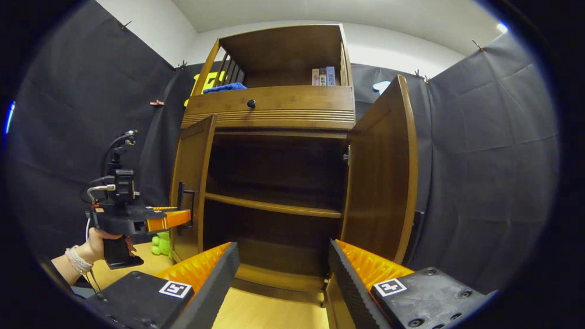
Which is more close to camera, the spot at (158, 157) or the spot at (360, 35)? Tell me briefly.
I'd say the spot at (158, 157).

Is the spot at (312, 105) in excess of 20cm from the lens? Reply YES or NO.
YES

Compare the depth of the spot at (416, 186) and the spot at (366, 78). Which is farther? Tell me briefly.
I'd go with the spot at (366, 78).

